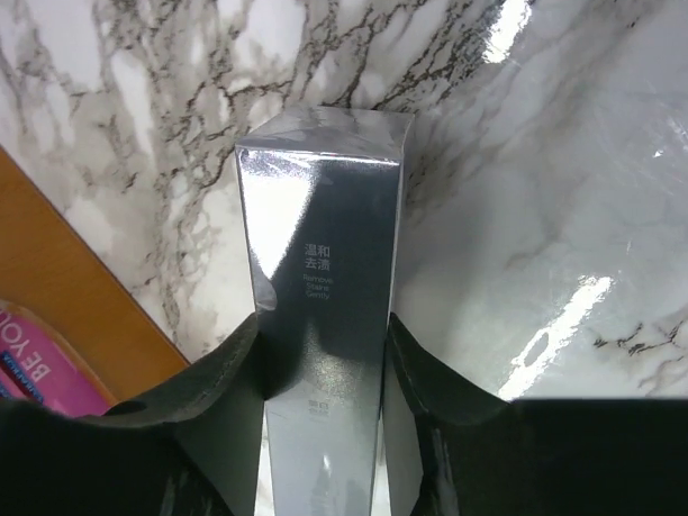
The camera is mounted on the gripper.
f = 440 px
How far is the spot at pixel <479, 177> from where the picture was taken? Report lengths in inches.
Approximately 5.3 in.
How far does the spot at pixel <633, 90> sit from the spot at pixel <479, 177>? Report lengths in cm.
Approximately 4.3 cm.
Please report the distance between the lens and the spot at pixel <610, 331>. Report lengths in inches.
Approximately 5.4 in.
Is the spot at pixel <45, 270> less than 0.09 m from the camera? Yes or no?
No.
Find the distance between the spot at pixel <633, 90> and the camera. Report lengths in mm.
Approximately 110 mm.
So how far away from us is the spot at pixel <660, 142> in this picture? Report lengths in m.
Approximately 0.112 m.
